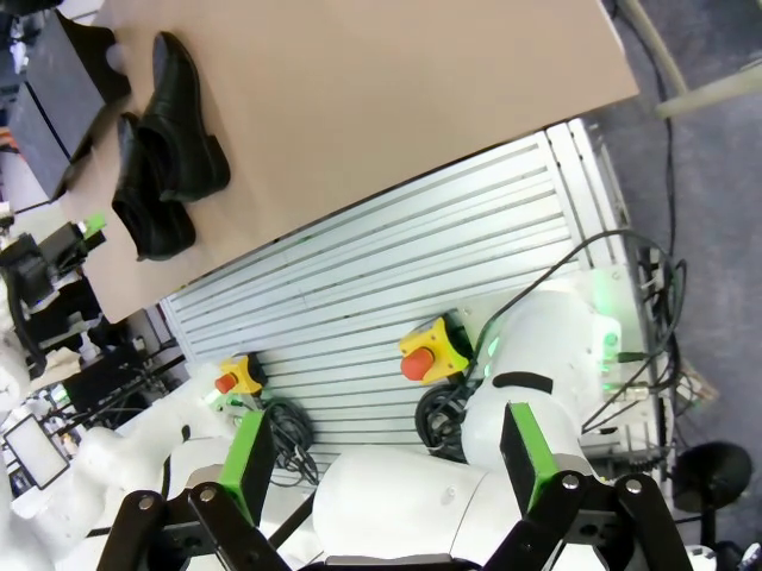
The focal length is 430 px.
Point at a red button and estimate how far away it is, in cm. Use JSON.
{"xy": [419, 362], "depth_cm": 58.2}
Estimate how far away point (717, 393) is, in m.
1.09
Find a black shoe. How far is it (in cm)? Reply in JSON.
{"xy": [160, 226], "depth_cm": 59.0}
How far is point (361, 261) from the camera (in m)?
0.68
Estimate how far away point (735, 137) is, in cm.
83.5
